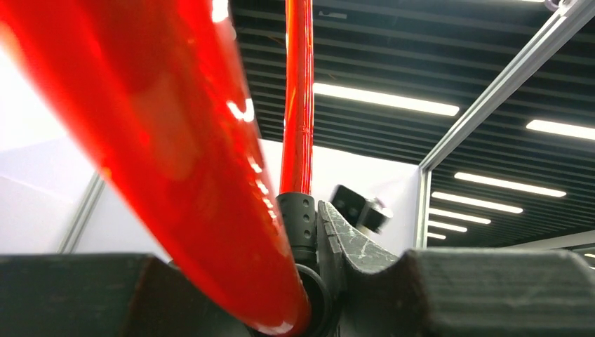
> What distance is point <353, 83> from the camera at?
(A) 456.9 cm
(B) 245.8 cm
(B)
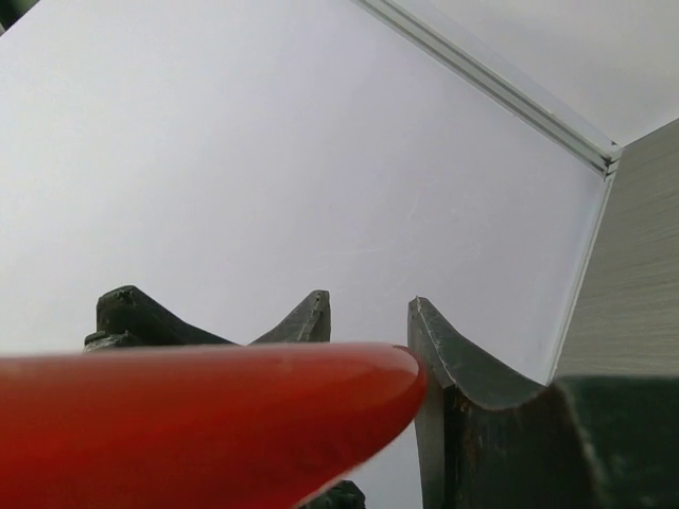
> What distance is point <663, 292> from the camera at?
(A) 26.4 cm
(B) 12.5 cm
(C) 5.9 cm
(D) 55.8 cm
(D)
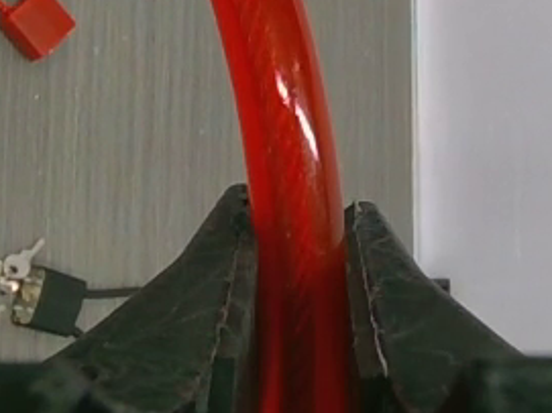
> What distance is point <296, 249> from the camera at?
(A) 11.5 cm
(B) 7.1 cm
(A)
